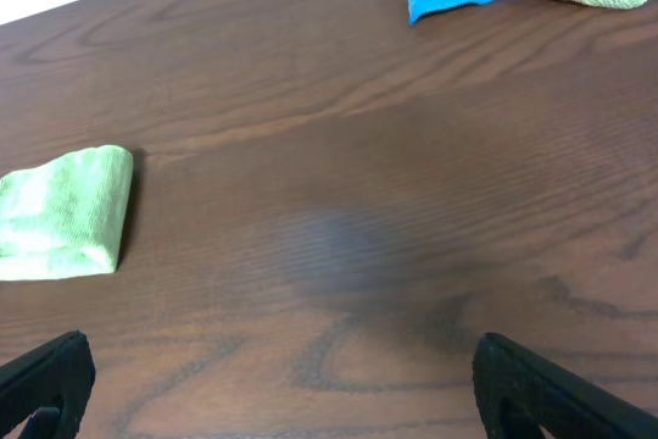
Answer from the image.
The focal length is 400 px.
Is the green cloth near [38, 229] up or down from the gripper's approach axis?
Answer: For pointing at the green cloth near [38, 229], the required vertical shift in the gripper frame is down.
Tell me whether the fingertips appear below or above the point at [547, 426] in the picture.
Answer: The fingertips appear above the point at [547, 426] in the picture.
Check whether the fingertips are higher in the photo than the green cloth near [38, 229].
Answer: No.
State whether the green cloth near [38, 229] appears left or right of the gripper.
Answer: The green cloth near [38, 229] lies to the gripper's left.
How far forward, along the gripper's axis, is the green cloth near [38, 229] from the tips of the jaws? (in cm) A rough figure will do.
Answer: Measured along the approach axis, the fingertips are short of the green cloth near [38, 229] by 21 centimetres.
